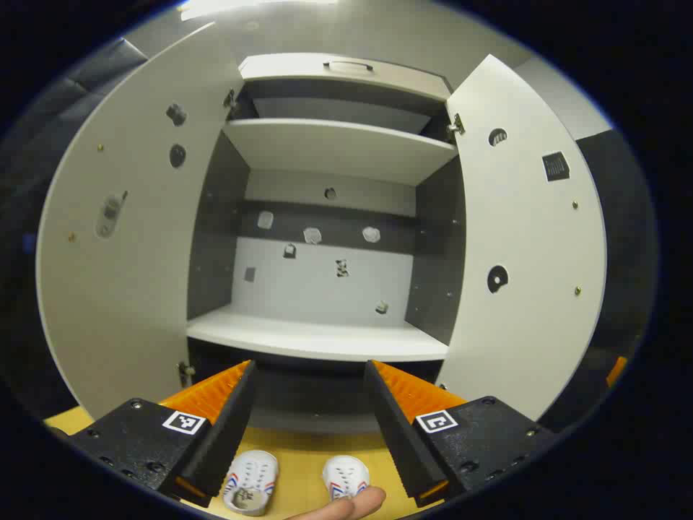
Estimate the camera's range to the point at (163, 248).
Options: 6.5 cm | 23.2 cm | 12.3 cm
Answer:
23.2 cm
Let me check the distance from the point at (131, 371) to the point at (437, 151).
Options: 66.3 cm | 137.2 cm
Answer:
66.3 cm
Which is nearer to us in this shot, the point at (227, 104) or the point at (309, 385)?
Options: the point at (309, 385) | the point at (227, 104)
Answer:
the point at (227, 104)
